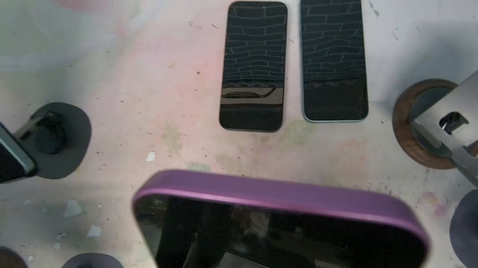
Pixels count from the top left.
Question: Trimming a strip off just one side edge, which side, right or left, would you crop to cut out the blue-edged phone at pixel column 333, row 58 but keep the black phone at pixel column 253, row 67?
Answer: right

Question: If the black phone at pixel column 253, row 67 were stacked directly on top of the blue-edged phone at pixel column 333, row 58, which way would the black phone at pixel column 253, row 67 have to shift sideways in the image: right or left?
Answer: right

